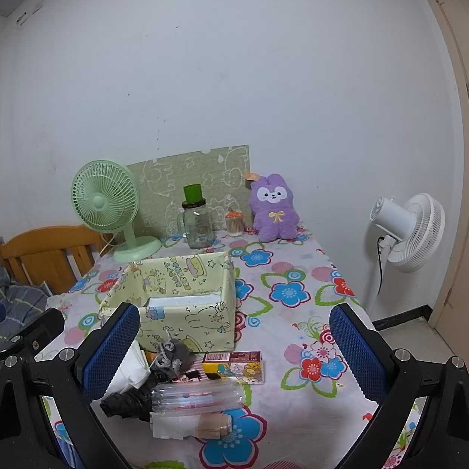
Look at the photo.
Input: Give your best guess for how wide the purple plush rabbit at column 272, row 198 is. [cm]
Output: That'd be about 12.0 cm.
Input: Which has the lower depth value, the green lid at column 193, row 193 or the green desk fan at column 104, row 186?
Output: It looks like the green desk fan is nearer.
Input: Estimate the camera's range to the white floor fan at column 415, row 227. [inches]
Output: I'd say 22.8 in.
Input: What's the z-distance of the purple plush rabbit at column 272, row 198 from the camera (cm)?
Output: Maybe 66.9 cm.
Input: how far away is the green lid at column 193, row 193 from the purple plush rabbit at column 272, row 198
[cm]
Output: Just about 23.1 cm.
